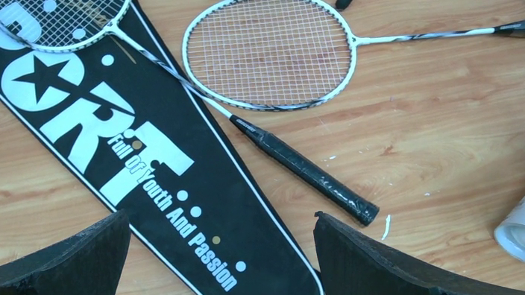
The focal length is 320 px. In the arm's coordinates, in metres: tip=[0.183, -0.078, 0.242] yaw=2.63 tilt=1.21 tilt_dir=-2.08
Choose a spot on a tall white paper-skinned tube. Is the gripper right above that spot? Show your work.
Tall white paper-skinned tube: at (514, 232)
Going straight down, the gripper lands at: (222, 259)
Offset right in the image ≈ 0.332 m
Offset up in the image ≈ 0.033 m
Image right, in the arm's axes = (cos(yaw), sin(yaw)) = (cos(2.63), sin(2.63)) = (-0.872, 0.490)
Image up, in the arm's axes = (-sin(yaw), cos(yaw)) = (-0.490, -0.872)
Move = offset right · image right + offset up · image up = 0.332 · (-0.872, 0.490) + 0.033 · (-0.490, -0.872) = (-0.306, 0.134) m
Target = tip + move = (0.183, -0.078) + (-0.306, 0.134) = (-0.123, 0.056) m
Distance to move = √((-0.306)² + 0.134²) = 0.334 m
Lined up (within 0.02 m)? 0.334 ≥ 0.02, so no
